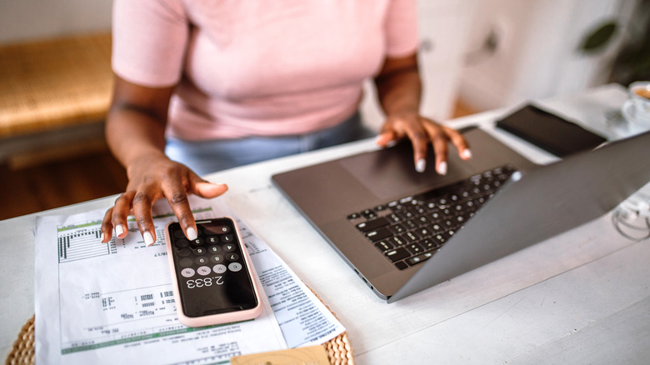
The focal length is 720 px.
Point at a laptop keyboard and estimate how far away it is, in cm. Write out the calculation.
Location: (426, 217)
Endpoints: (372, 243), (514, 170)
Apparent span = √((514 - 372)² + (243 - 170)²) = 160 px
Actual span ≈ 19.5 cm
Depth = focal length · actual span / apparent span = 720 · 19.5 / 160 = 87.8 cm
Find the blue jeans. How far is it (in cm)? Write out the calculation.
Location: (258, 147)
Endpoints: (170, 157), (372, 132)
Apparent span = √((372 - 170)² + (157 - 132)²) = 204 px
Actual span ≈ 33.1 cm
Depth = focal length · actual span / apparent span = 720 · 33.1 / 204 = 116.8 cm
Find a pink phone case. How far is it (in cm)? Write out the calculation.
Location: (220, 316)
Endpoints: (167, 257), (253, 317)
Apparent span = √((253 - 167)² + (317 - 257)²) = 105 px
Actual span ≈ 10.6 cm
Depth = focal length · actual span / apparent span = 720 · 10.6 / 105 = 72.7 cm
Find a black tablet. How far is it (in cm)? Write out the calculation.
Location: (549, 131)
Endpoints: (497, 121), (599, 145)
Apparent span = √((599 - 497)² + (145 - 121)²) = 105 px
Actual span ≈ 16.2 cm
Depth = focal length · actual span / apparent span = 720 · 16.2 / 105 = 111.1 cm
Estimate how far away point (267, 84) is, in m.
1.07
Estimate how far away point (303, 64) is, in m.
1.08
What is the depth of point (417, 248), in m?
0.83
